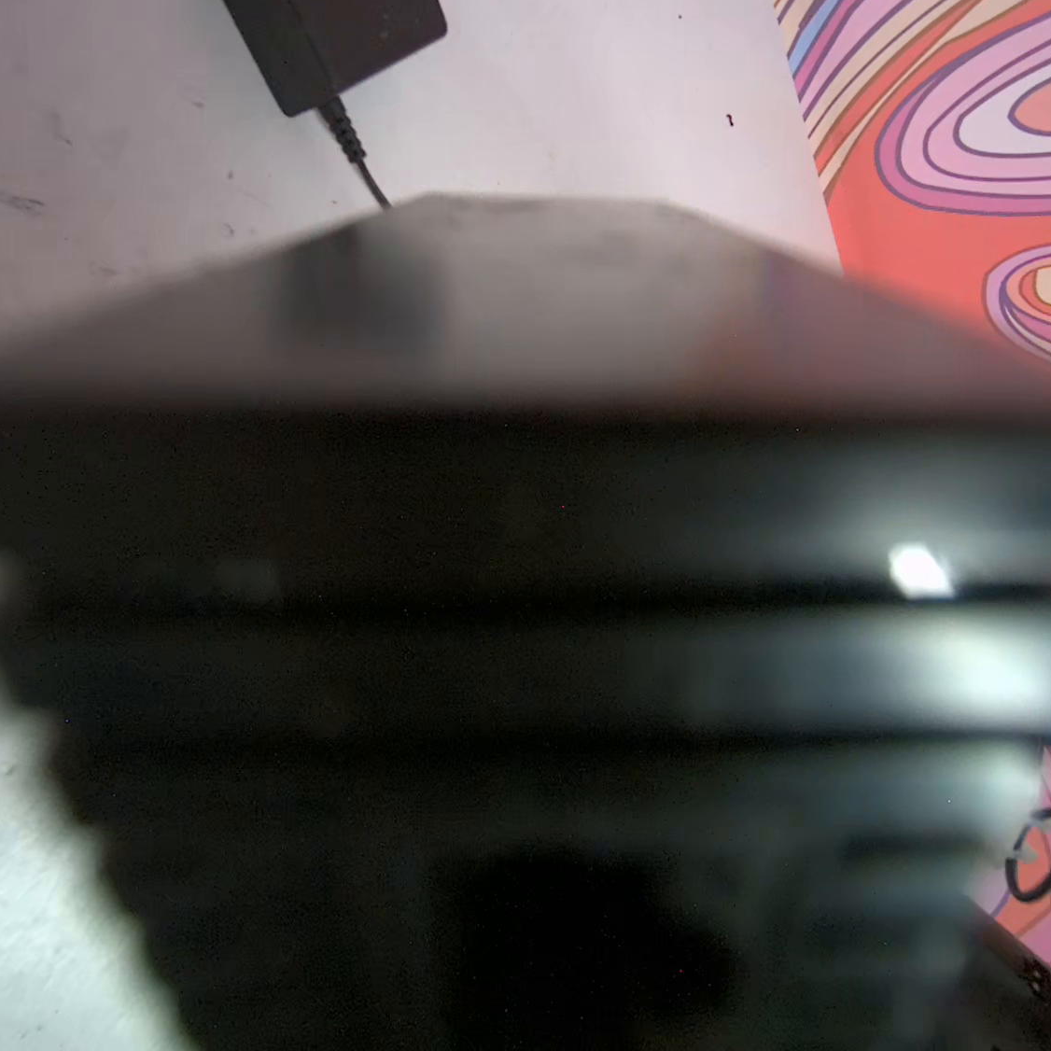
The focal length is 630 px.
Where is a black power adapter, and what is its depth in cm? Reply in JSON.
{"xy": [332, 3], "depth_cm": 15.6}
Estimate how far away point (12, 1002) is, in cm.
14.6
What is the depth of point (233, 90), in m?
0.164
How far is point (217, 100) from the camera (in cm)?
16.1
